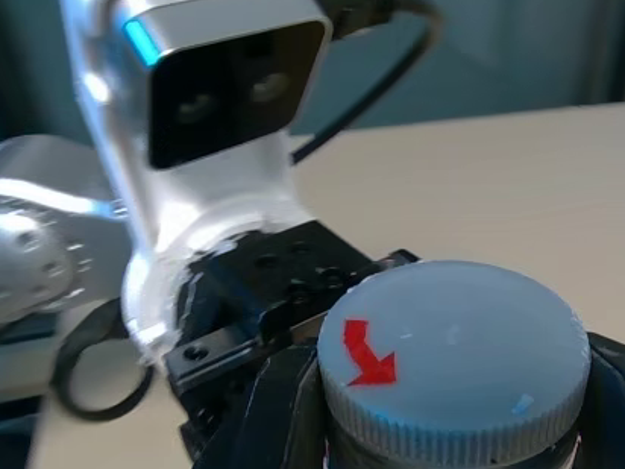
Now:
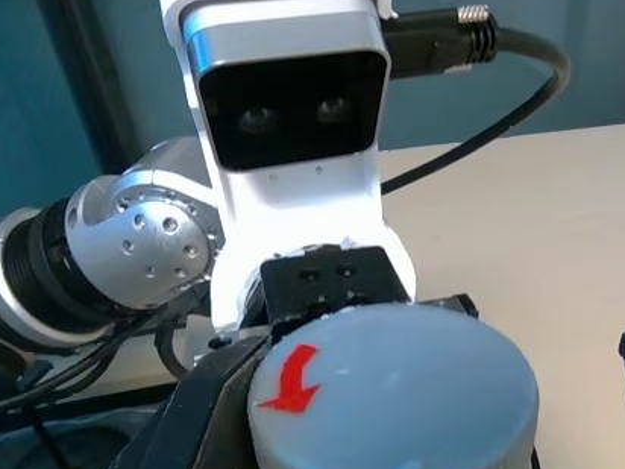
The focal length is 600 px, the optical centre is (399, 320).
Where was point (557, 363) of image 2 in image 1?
hidden
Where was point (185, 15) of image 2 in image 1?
moved
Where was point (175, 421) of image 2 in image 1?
on the gripper
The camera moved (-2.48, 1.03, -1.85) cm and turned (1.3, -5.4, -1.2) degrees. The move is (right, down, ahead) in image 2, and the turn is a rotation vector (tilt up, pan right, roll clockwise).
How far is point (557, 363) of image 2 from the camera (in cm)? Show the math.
Same point in image 1: hidden, so can't triangulate
Depth by eye ≈ 42.7 cm
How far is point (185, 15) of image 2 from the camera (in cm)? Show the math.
Same point in image 1: it moved, so can't triangulate
Depth by eye ≈ 14.5 cm
